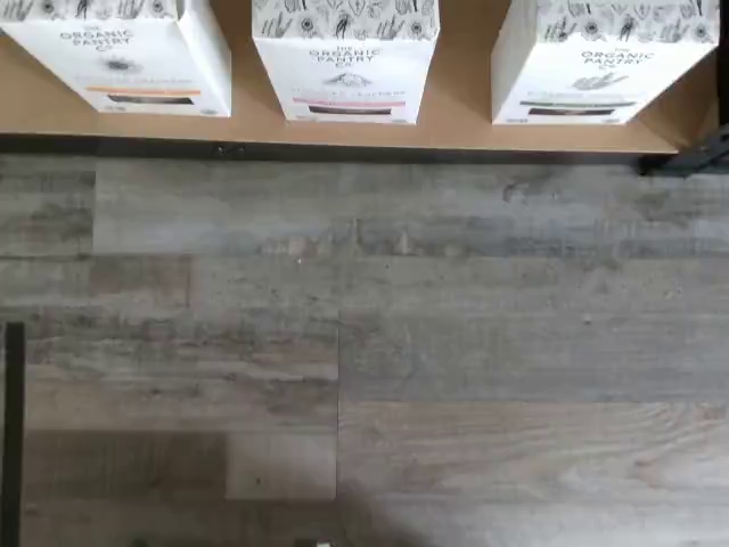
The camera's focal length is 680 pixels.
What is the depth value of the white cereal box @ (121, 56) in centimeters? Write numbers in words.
fifty centimetres
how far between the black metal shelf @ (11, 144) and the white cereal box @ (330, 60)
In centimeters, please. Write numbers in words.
thirty-eight centimetres
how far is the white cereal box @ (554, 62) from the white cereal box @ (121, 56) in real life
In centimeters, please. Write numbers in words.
thirty-one centimetres
